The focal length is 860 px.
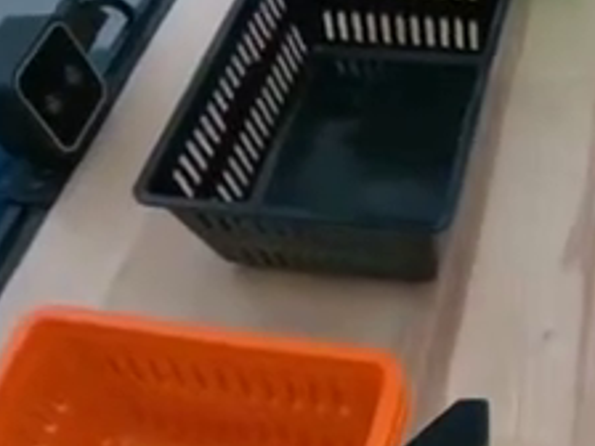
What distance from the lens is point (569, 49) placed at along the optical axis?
38.9 cm

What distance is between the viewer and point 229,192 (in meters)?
0.36

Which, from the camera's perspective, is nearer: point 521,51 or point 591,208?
point 591,208

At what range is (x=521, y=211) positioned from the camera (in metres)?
0.34

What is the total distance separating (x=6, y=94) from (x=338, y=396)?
0.665 feet

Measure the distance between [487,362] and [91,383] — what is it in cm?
12.9

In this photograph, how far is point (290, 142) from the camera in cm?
38.8

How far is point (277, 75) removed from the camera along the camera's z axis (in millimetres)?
391

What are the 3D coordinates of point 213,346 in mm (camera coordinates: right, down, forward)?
(-22, 35, 248)

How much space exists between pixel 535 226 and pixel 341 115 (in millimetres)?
107

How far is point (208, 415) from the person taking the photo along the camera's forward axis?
0.901 ft

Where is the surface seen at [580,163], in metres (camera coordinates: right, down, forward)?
(0.117, -0.025, 0.344)

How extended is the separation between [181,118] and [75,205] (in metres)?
0.09

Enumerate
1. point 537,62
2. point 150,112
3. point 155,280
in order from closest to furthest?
point 155,280 → point 537,62 → point 150,112

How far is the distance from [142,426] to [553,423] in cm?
13.5

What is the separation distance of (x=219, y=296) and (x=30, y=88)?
0.381ft

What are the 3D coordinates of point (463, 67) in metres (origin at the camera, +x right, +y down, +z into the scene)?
(0.077, -0.071, 0.393)

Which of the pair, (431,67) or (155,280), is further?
(431,67)

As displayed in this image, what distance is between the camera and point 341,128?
386mm

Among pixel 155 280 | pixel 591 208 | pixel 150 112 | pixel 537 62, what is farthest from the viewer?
pixel 150 112

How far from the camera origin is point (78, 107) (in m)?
0.40

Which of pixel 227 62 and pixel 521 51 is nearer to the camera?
pixel 227 62

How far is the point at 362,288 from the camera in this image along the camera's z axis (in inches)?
13.00
